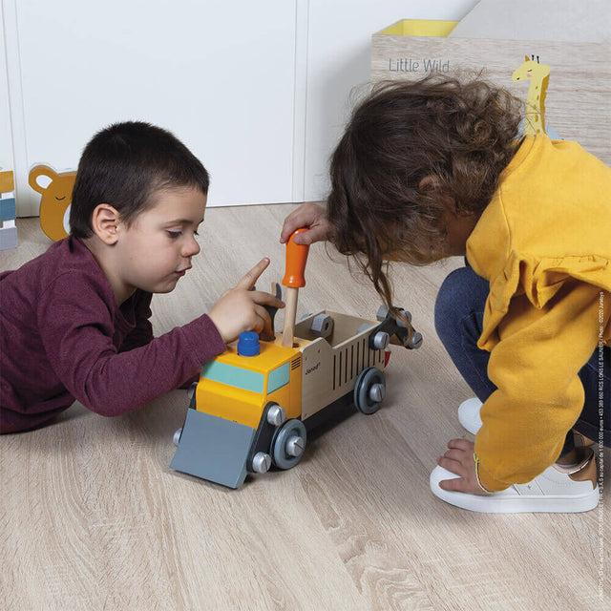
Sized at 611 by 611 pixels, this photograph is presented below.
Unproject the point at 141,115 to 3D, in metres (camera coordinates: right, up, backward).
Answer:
(-0.41, 0.48, -1.93)

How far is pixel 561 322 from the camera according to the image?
2.26 feet

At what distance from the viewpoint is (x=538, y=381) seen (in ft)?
2.25

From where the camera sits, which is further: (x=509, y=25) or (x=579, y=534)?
(x=509, y=25)

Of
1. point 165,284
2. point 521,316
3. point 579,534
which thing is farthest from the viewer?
point 165,284

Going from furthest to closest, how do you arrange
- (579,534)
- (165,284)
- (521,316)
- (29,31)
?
(29,31) → (165,284) → (579,534) → (521,316)

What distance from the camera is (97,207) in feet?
3.11

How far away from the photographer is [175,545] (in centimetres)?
81

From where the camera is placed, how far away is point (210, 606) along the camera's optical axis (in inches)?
28.4

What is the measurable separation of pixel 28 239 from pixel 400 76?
0.94 m

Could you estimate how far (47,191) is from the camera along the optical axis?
1.72 meters

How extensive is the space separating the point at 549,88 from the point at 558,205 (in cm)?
120

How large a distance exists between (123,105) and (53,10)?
0.26 m

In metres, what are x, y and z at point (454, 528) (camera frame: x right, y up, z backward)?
(0.17, -0.25, -0.85)

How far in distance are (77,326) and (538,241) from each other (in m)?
0.53

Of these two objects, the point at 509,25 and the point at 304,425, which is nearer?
the point at 304,425

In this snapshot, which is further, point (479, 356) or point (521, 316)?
point (479, 356)

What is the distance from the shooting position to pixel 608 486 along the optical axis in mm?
944

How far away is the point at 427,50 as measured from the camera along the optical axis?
1.76 m

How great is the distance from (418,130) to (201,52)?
4.34 feet

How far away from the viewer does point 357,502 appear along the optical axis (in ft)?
2.92

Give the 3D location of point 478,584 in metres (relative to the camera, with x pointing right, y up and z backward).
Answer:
(0.17, -0.28, -0.76)

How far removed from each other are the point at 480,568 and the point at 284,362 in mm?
309
